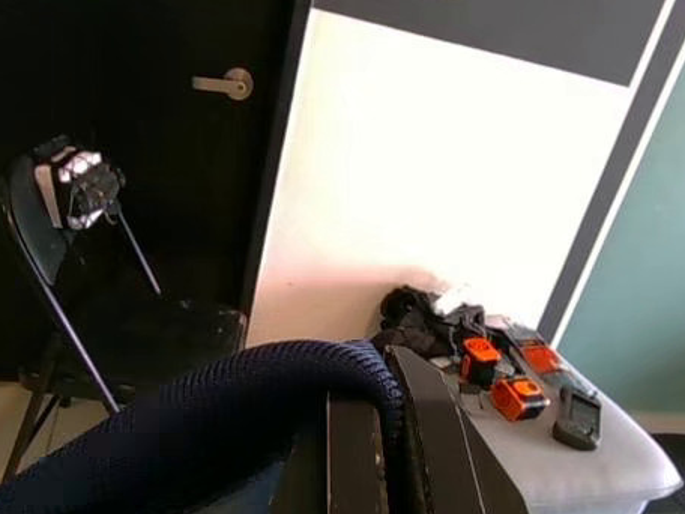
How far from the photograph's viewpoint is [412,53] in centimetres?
121.7

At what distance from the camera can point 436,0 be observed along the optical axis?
118.3 cm

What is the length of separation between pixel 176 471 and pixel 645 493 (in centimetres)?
125.5

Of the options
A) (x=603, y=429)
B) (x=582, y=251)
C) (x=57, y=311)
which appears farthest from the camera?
(x=582, y=251)

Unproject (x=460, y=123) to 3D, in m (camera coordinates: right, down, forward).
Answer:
(0.247, -0.280, 1.292)

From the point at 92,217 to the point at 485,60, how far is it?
822mm

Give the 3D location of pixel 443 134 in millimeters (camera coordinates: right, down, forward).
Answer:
(213, -259, 1293)

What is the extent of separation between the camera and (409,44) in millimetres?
1209

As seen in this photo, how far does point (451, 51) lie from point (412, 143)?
19.4 centimetres

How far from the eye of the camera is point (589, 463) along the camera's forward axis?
110.1cm

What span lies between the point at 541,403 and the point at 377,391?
117.3 centimetres

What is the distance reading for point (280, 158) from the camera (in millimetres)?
1216

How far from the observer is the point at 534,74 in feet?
4.212

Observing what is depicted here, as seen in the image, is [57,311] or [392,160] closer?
[57,311]

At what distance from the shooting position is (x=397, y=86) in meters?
1.234

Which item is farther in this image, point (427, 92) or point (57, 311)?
point (427, 92)

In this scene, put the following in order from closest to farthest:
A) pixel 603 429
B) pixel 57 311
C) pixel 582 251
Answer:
pixel 57 311 < pixel 603 429 < pixel 582 251

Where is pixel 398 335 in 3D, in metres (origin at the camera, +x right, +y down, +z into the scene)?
(0.119, 0.167, 1.291)

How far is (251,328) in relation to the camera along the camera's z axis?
1364 millimetres

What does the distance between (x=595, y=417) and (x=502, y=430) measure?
21.0 cm

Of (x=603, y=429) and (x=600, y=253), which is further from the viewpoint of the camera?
(x=600, y=253)

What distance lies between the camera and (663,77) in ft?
4.420

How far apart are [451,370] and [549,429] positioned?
219 millimetres
